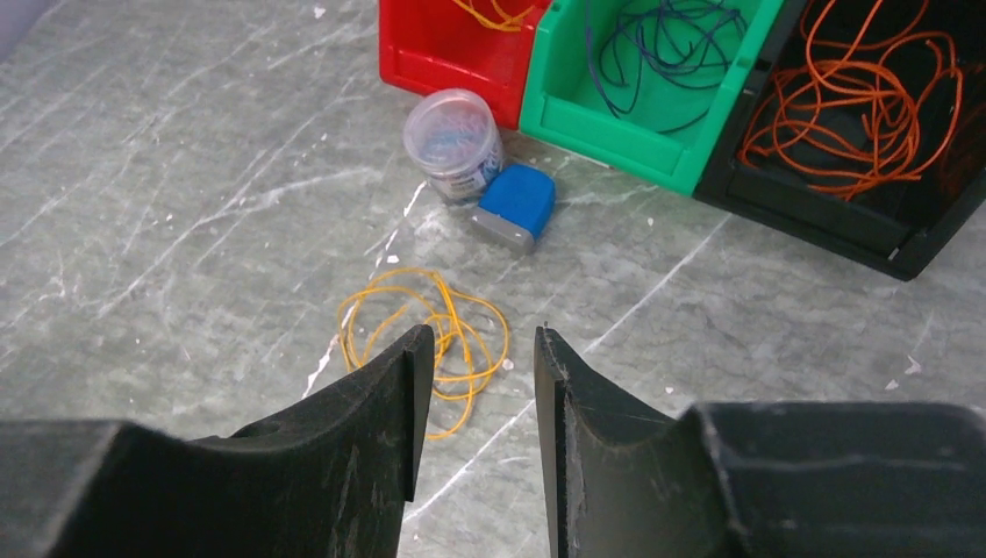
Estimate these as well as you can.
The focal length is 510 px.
Q1. Gripper needs to go left or right to reach the black plastic bin at (888, 229)?
A1. Right, no doubt.

Q2. how far forward must the claw go to be level with the black plastic bin at (888, 229)
Measure in inches. A rough figure will do.
A2. Around 4 inches forward.

